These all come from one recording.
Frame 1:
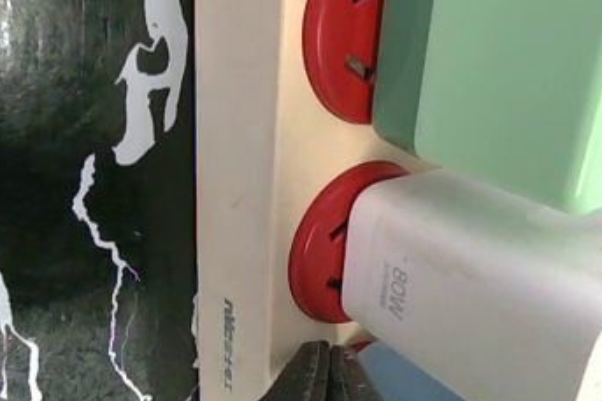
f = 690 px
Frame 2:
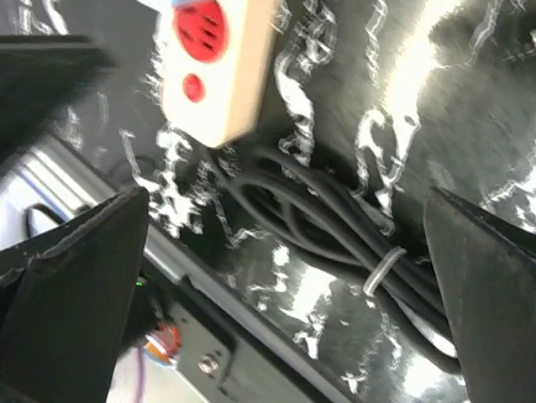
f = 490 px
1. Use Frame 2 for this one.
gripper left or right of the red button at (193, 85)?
right
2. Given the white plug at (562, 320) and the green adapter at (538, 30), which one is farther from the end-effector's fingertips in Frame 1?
the green adapter
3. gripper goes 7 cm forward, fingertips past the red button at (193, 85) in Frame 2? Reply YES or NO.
NO
